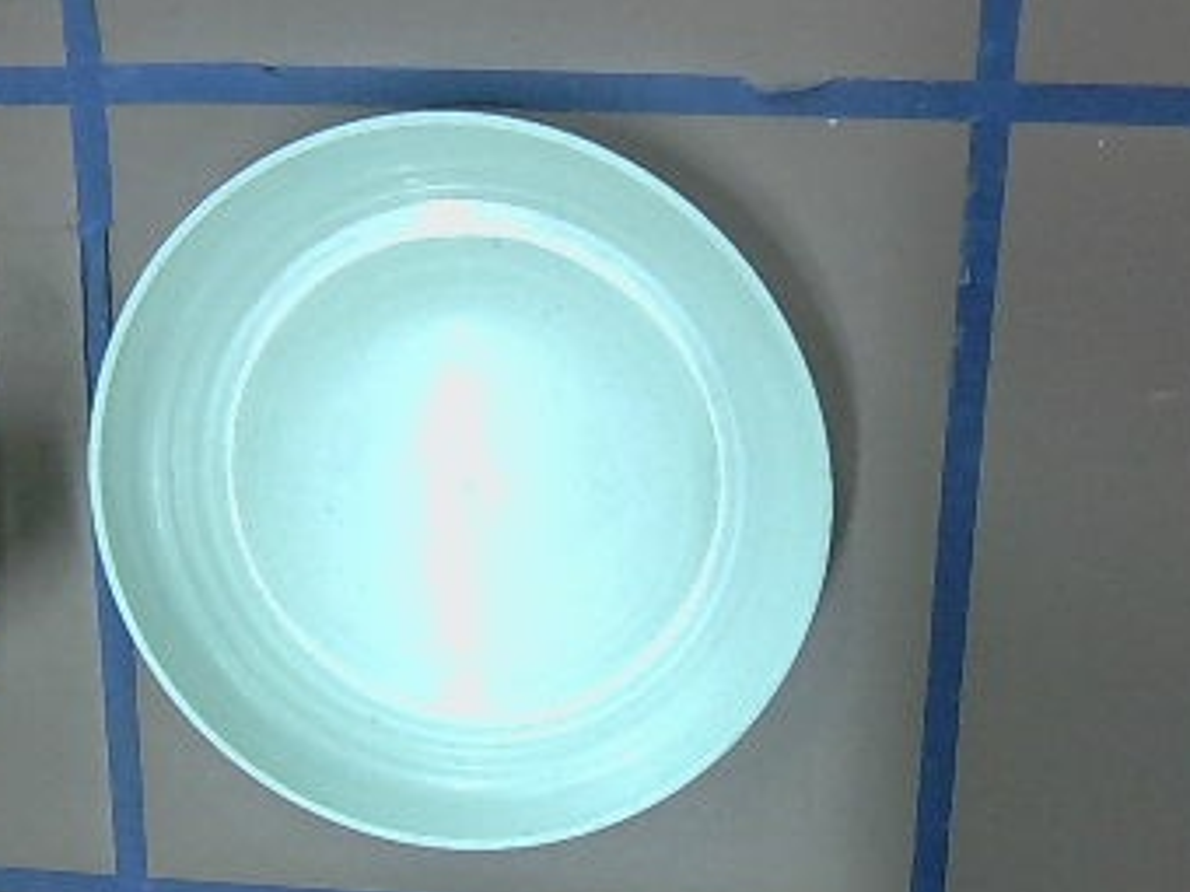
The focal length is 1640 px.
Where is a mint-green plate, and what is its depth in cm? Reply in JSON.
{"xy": [463, 477], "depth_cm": 44.7}
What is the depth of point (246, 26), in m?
0.43
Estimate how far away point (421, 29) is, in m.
0.42
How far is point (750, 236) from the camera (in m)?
0.43
